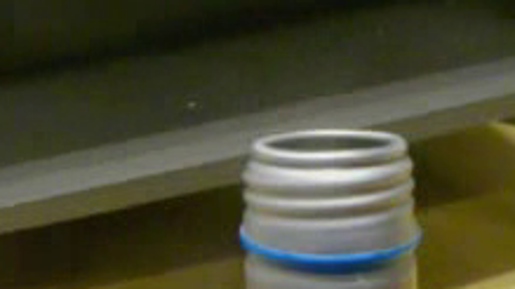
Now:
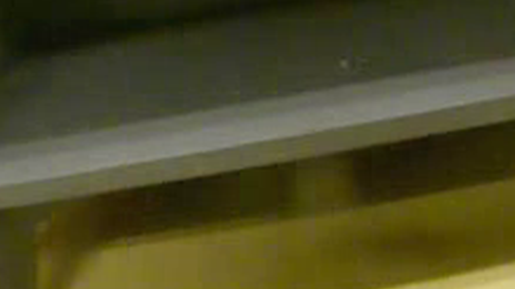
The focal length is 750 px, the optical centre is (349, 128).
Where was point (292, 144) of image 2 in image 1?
[146, 185]
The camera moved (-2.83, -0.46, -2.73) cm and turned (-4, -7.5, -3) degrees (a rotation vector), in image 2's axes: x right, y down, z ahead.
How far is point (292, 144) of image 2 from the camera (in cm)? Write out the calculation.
Match in image 1: (146, 185)
Lens distortion: too large to triangulate
Depth by eye ≈ 34.9 cm
